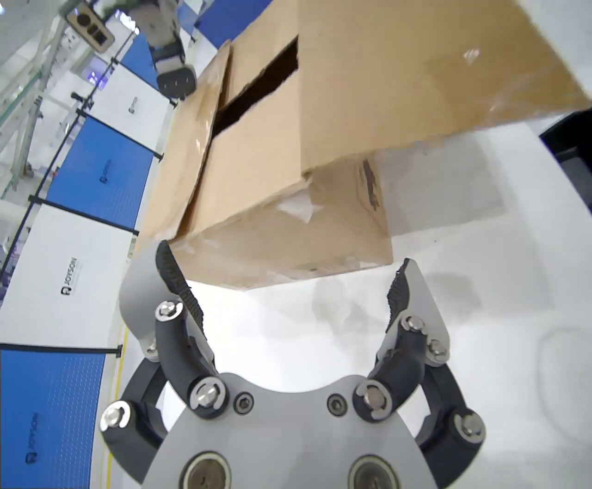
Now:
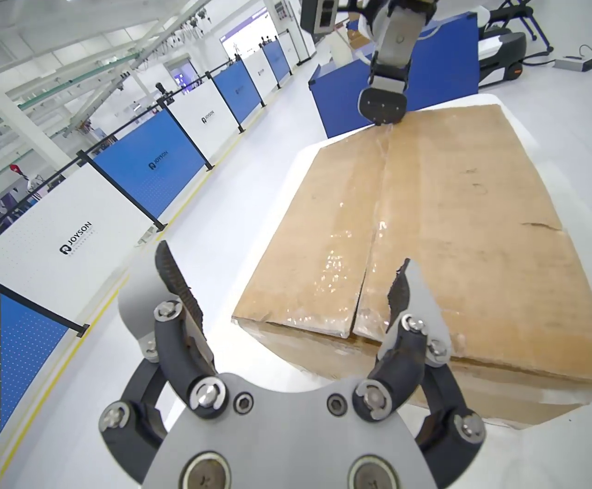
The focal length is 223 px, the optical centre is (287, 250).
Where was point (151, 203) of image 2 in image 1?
[121, 216]
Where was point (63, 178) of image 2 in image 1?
[28, 228]
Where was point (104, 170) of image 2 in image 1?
[62, 204]
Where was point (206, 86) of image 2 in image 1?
[119, 72]
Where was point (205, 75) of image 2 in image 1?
[112, 62]
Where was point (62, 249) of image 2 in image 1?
[63, 291]
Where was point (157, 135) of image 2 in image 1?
[93, 147]
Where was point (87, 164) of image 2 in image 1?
[42, 205]
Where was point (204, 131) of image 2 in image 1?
[137, 121]
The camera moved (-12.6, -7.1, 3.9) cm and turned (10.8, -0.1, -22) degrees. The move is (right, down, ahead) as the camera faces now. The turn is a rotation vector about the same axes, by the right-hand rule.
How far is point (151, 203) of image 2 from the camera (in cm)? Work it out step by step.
In image 1: (121, 216)
Lens distortion: too large to triangulate
Estimated depth ≈ 286.5 cm
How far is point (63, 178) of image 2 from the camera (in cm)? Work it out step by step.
In image 1: (28, 228)
Lens distortion: too large to triangulate
Estimated depth ≈ 213.4 cm
